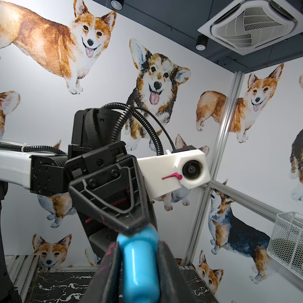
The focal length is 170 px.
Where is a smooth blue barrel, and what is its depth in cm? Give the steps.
Position in the image: (137, 262)
Edges: (122, 263), (156, 262)
Size in pixels = √((156 - 122)² + (263 - 262)²) = 34 px
True size ≈ 1.6 cm
Distance = focal length · true size / size in pixels = 170 · 1.6 / 34 = 8.0 cm
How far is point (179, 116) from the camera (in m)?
0.753
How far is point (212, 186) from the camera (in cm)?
81.7
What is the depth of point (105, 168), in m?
0.160
